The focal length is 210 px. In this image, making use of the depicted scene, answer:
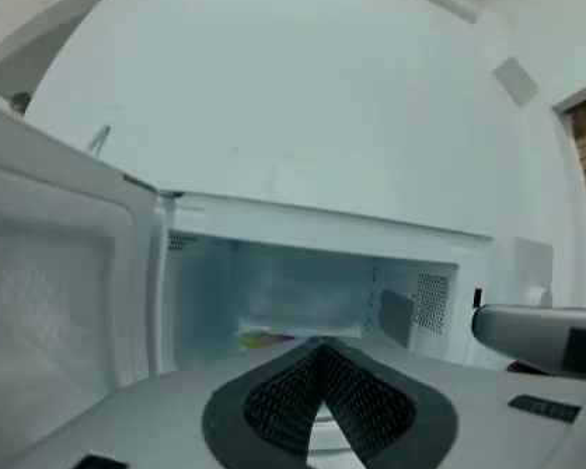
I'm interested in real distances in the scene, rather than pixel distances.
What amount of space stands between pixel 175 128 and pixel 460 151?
89.2 centimetres

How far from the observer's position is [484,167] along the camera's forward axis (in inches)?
21.85

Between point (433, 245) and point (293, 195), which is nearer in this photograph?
point (433, 245)

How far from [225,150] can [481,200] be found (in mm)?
811

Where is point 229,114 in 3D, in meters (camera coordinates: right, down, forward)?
(-0.183, -0.333, 0.538)

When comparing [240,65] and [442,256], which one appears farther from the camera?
[240,65]

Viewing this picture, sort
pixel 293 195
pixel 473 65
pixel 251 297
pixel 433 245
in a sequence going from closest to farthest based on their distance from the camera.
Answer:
pixel 433 245, pixel 251 297, pixel 293 195, pixel 473 65

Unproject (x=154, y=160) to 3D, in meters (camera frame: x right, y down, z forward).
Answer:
(-0.382, -0.202, 0.521)

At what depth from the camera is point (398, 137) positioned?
54.8 cm

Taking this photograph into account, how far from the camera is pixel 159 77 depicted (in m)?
0.55

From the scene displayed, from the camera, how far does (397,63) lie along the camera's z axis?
0.58 metres

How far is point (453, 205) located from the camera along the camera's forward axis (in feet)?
1.75

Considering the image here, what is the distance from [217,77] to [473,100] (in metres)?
0.95

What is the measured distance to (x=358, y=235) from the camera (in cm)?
16.3

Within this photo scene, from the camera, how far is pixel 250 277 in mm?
412

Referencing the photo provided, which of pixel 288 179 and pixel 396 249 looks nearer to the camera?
pixel 396 249

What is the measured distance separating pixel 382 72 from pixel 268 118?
1.425 ft

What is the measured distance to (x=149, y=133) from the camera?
52.8cm

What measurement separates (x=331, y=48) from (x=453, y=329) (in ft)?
2.77

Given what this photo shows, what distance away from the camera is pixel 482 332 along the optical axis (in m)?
0.09

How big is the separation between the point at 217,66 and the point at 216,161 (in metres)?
0.34

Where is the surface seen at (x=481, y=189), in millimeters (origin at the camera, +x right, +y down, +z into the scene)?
(632, -156, 545)

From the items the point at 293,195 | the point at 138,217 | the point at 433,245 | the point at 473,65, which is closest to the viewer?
the point at 138,217
